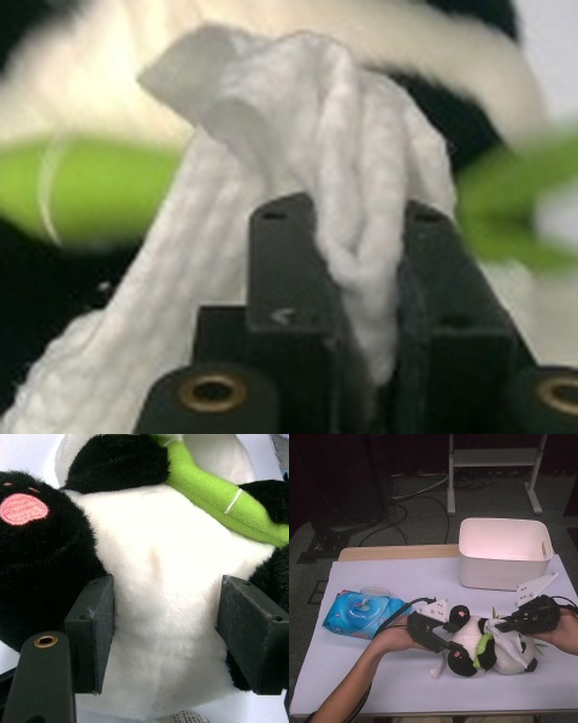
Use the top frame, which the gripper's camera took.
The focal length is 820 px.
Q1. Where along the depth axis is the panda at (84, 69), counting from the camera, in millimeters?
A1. 163

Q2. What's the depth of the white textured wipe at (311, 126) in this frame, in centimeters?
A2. 11.8

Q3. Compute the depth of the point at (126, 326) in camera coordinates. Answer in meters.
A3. 0.102

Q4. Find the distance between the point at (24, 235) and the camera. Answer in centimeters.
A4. 15.3

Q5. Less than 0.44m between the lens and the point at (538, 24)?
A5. yes

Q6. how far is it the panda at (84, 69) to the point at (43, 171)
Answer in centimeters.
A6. 2.4

